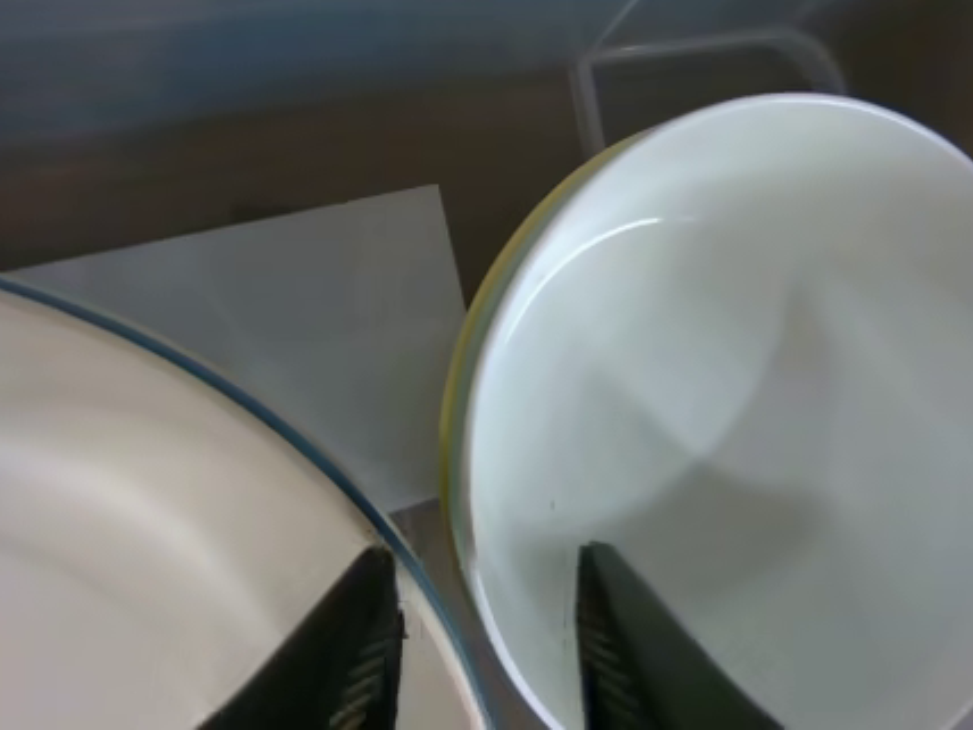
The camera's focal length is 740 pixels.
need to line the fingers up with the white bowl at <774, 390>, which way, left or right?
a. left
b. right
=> b
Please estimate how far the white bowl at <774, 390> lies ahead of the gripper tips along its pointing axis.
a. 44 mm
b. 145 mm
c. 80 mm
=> c
